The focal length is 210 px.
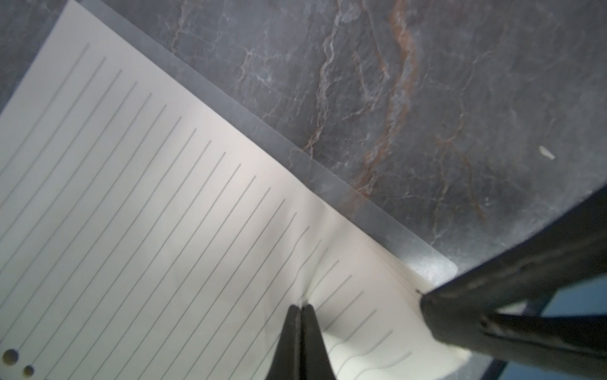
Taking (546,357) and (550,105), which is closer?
(546,357)

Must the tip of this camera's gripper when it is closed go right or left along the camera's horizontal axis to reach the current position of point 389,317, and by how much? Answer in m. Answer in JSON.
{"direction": "right", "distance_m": 0.040}

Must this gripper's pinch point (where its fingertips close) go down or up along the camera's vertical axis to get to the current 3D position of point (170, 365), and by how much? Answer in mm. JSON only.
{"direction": "down", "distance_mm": 25}

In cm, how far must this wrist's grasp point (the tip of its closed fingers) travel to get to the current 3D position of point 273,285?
1.7

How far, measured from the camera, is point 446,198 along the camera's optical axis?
0.10 metres

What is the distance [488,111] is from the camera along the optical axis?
10.2cm

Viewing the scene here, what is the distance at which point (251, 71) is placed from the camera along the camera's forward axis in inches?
3.90

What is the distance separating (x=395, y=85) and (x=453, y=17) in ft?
0.14

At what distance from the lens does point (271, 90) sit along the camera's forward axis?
9.9 centimetres

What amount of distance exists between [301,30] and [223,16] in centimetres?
3.6

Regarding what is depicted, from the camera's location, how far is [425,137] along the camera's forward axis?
0.332 feet

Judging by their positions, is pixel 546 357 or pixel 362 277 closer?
pixel 546 357

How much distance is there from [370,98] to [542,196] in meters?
0.10

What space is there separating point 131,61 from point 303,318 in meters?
0.13

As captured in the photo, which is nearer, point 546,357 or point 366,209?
point 546,357

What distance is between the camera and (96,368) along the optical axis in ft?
0.32

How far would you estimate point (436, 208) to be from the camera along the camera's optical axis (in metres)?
0.10

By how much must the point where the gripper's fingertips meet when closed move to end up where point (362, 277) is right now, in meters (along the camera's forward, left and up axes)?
(0.002, -0.028, 0.014)

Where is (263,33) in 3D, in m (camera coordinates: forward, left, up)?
(0.099, 0.018, 0.069)

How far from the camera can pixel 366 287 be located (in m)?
0.10

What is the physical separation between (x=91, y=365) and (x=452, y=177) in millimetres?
188

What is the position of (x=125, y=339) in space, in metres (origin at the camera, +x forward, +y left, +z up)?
(0.098, 0.081, -0.064)

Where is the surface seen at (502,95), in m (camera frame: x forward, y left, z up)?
(0.102, -0.097, 0.043)

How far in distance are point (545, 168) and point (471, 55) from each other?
62mm

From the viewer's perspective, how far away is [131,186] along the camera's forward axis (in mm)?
97
